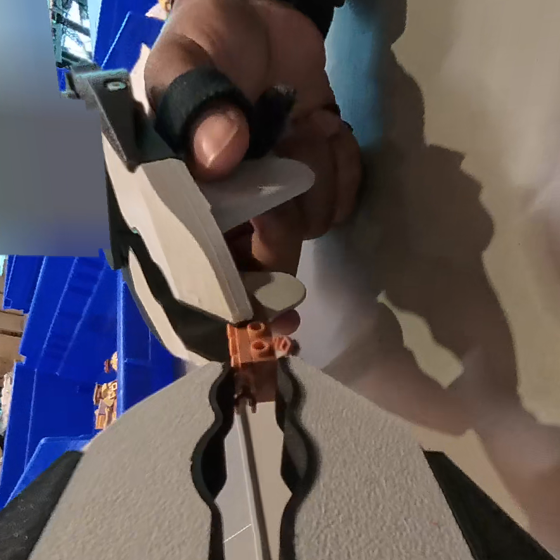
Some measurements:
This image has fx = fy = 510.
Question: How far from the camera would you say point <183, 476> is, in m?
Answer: about 0.081 metres

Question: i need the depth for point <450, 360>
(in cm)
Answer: about 19.1 centimetres

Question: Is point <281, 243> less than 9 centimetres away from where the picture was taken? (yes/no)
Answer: no

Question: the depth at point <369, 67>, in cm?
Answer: about 29.0 centimetres

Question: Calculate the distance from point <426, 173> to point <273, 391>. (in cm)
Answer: about 13.5 centimetres

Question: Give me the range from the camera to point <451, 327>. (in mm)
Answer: about 195 millimetres

